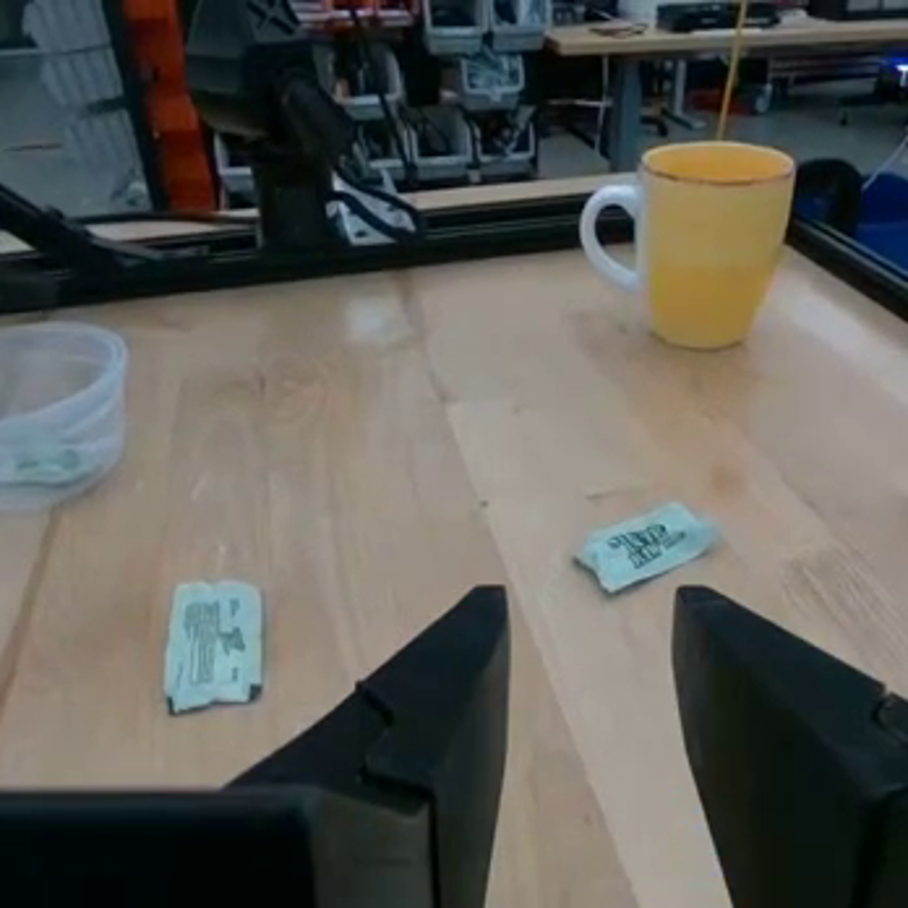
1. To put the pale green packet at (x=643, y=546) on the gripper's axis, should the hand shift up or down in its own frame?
Down
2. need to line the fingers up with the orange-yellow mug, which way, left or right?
Right
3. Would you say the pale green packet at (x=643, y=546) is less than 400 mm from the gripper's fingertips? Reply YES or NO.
YES
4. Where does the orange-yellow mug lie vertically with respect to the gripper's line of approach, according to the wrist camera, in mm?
33 mm up
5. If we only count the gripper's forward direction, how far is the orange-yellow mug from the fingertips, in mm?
About 365 mm
